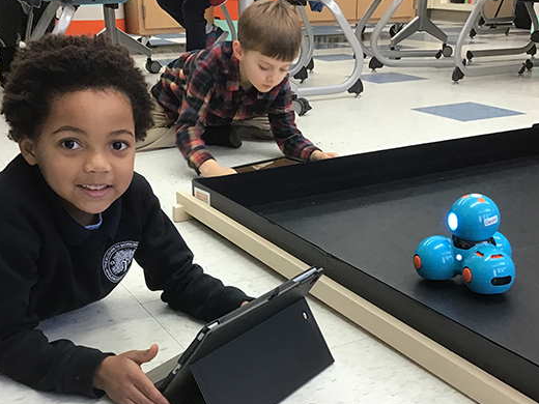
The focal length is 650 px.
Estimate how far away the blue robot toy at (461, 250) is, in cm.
90.3
